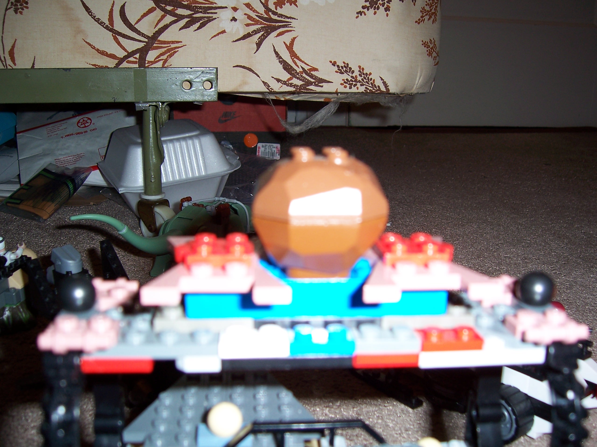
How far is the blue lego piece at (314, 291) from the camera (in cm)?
16.1
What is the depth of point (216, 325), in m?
0.152
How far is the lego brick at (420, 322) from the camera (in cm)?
16.2
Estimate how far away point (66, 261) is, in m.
0.357
